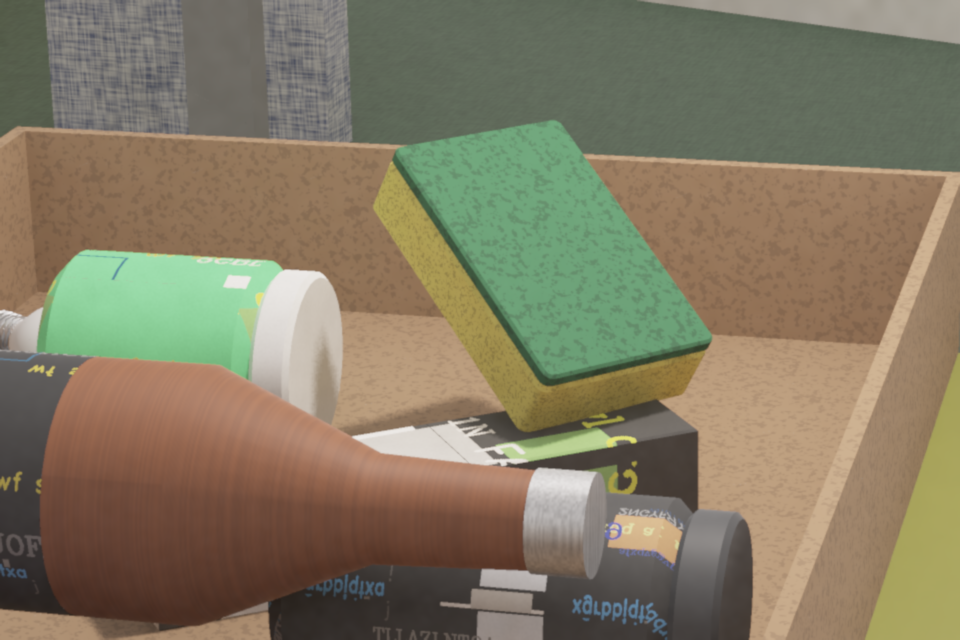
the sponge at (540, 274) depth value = 104.6 cm
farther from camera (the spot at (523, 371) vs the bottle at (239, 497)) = the spot at (523, 371)
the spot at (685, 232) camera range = 122.3 cm
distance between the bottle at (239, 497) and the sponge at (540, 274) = 22.9 cm
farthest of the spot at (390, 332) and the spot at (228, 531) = the spot at (390, 332)
